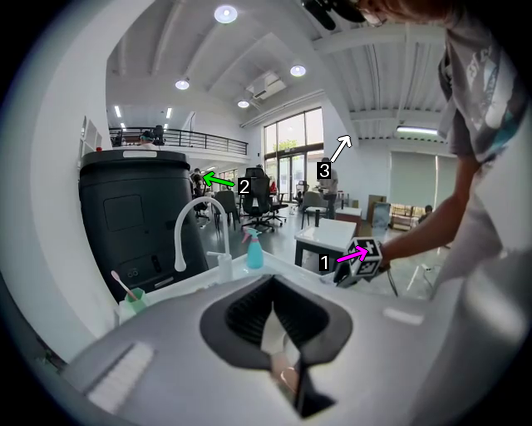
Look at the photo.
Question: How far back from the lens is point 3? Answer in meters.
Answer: 3.61 meters

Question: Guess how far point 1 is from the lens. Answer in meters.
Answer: 0.25 meters

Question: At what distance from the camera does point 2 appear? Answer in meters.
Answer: 5.74 meters

